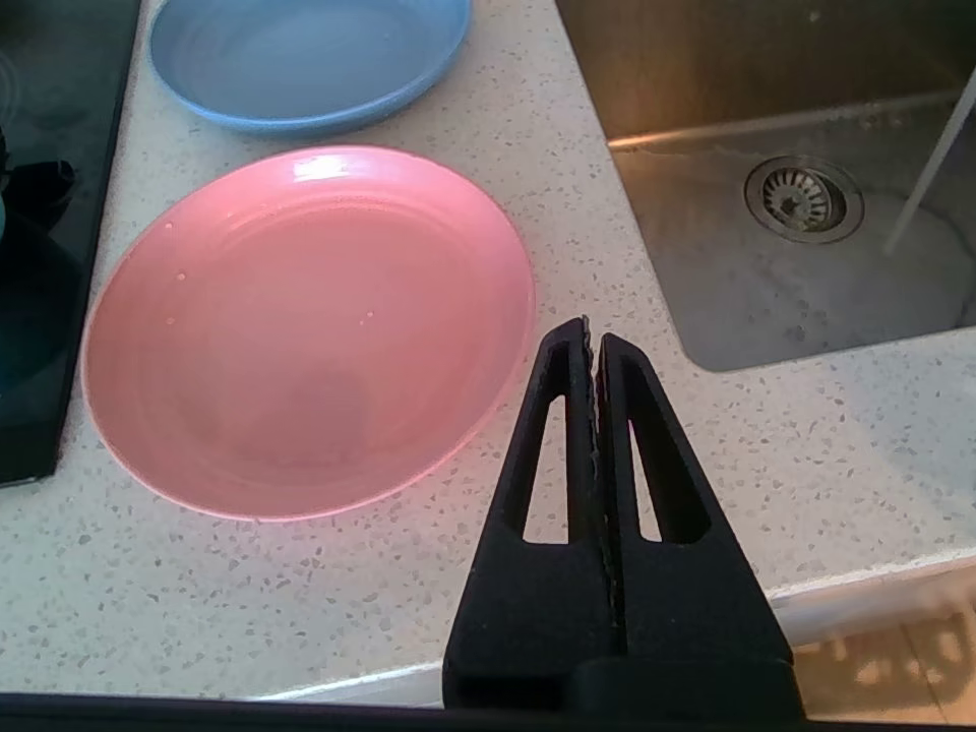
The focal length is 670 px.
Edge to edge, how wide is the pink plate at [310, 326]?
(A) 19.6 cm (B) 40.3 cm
(A)
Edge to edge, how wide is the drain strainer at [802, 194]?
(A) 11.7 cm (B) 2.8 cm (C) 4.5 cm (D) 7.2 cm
(A)
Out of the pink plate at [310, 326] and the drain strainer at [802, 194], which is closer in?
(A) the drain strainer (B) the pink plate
(B)
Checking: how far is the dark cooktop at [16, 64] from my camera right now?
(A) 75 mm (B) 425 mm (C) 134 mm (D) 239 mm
(B)
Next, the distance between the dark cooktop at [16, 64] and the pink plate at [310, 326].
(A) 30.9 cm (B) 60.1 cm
(A)
